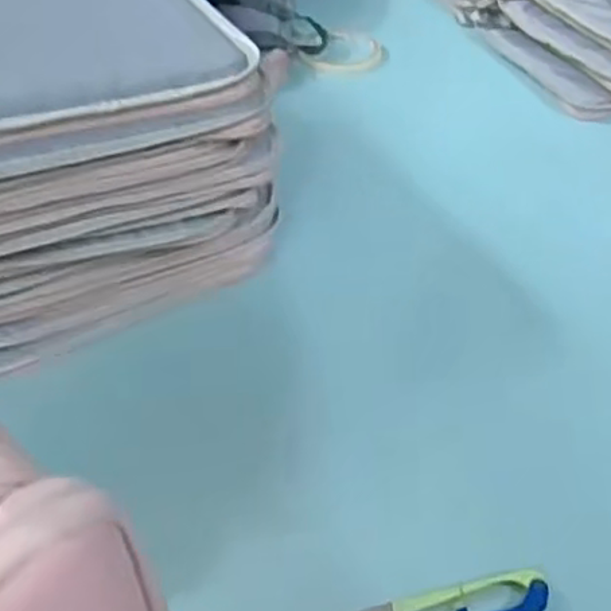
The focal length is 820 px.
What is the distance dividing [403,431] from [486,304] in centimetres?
11.5

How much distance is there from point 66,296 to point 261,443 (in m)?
0.156

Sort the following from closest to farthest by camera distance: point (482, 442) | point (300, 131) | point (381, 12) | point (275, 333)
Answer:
point (482, 442) < point (275, 333) < point (300, 131) < point (381, 12)

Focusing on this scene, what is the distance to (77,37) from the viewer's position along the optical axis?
49.9 centimetres

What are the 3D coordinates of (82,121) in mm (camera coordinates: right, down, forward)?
(-118, -100, 450)

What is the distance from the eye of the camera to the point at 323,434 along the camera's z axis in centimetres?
54.1

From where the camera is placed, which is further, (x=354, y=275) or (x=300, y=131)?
(x=300, y=131)

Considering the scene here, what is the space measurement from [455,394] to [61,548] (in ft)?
1.167

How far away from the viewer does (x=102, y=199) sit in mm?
490

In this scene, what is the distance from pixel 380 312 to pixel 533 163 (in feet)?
0.715

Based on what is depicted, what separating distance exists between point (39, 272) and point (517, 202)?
36.4 cm

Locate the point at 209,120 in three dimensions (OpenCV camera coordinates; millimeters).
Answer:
(-55, -107, 475)

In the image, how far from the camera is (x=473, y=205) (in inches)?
25.95

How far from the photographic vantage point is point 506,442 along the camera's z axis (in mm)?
520

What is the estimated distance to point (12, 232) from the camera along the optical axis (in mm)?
482

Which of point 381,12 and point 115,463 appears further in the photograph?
point 381,12

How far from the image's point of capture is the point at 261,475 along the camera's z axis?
518 millimetres

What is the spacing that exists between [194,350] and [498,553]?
0.231 m

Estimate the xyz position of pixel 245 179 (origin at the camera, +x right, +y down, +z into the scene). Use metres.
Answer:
(-0.036, -0.079, 0.514)

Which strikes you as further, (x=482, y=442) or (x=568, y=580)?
(x=482, y=442)

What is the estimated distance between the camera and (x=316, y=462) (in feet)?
1.734

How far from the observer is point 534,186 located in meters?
0.671

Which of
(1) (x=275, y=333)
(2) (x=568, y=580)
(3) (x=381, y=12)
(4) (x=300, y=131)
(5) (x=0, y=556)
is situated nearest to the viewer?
(5) (x=0, y=556)
